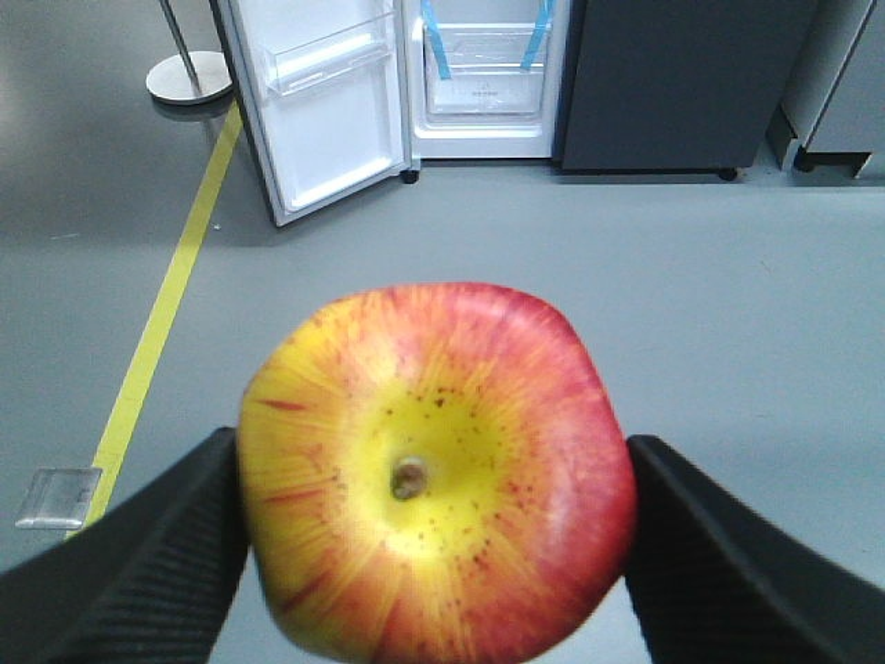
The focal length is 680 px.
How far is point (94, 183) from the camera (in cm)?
180.6
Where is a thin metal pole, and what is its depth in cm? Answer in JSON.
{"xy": [176, 33], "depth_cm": 198.0}
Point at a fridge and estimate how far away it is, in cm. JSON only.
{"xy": [357, 90], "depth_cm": 149.0}
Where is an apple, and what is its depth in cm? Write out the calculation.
Position in the image: (437, 471)
Edge pixels: (241, 473), (632, 473)
Size in pixels = 632 − 241 = 391 px
Actual size ≈ 6.1 cm
Distance from the camera = focal length × actual size / size in pixels = 680 × 6.1 / 391 = 10.6 cm
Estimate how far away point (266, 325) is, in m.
1.467
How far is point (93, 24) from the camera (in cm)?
238.9
